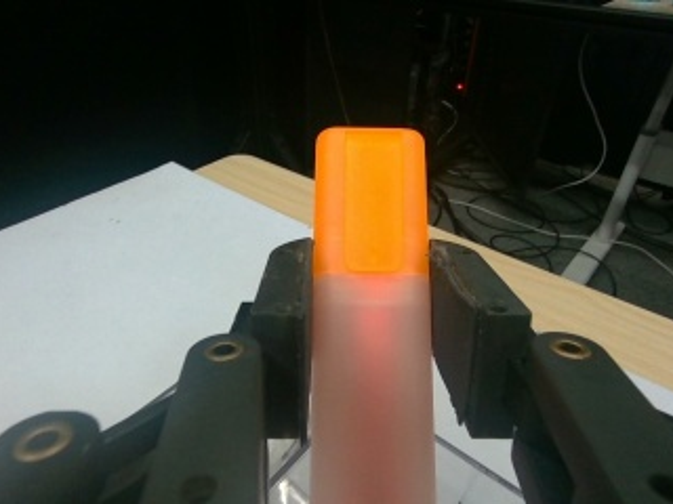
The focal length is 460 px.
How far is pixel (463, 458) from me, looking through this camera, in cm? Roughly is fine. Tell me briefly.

23 cm from the camera.

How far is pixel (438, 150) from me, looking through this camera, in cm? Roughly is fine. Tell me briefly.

175 cm from the camera.

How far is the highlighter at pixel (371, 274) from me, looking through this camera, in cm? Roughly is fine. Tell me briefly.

9 cm from the camera.

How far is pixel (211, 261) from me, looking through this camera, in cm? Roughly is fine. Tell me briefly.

36 cm from the camera.

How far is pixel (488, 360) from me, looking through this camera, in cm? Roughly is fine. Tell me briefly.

7 cm from the camera.

